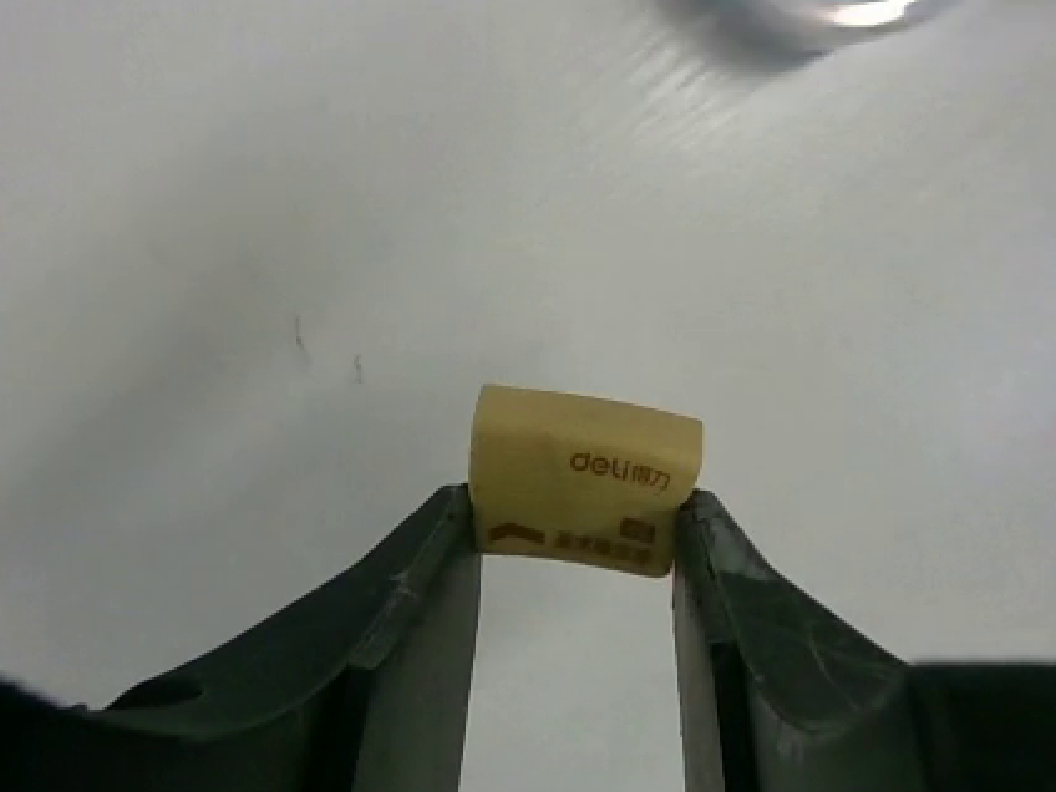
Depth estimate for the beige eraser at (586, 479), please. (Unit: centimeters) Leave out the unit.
13.6
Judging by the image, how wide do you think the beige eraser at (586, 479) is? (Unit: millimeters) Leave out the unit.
31
